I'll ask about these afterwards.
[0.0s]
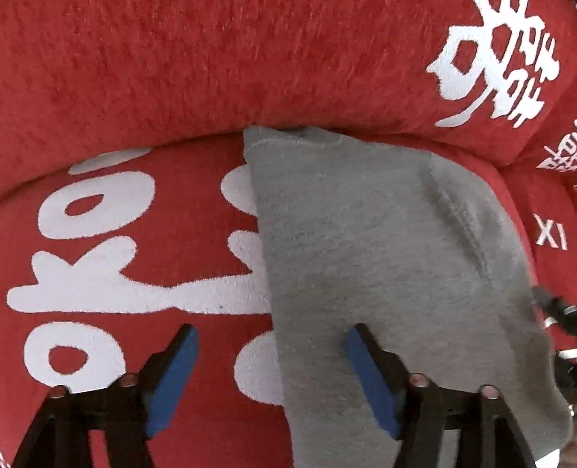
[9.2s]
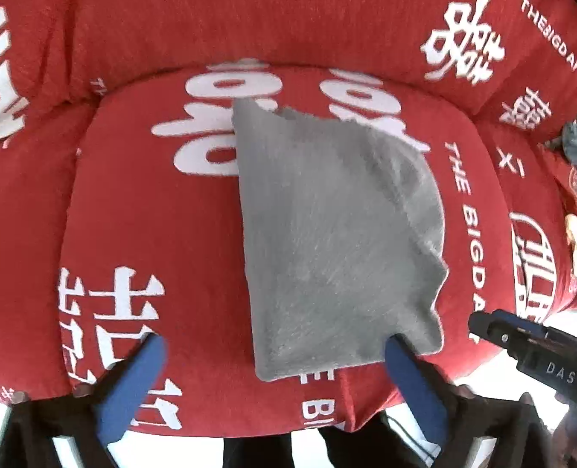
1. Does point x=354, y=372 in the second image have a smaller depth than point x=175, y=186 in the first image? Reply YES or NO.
NO.
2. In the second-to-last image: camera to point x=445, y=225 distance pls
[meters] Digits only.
0.162
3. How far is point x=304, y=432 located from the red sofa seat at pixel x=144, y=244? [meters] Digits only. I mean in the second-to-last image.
0.167
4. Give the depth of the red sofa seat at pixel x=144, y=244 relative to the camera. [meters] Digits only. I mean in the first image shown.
0.173
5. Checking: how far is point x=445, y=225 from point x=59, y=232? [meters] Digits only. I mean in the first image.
0.319
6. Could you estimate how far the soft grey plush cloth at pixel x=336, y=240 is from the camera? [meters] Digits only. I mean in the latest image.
0.244
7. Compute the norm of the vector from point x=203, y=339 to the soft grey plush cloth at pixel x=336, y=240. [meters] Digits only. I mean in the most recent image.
0.170
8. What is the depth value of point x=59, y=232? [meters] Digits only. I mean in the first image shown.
0.168
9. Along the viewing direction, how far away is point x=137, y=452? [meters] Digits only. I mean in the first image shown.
0.038
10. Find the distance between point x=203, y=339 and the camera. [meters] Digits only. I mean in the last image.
0.247
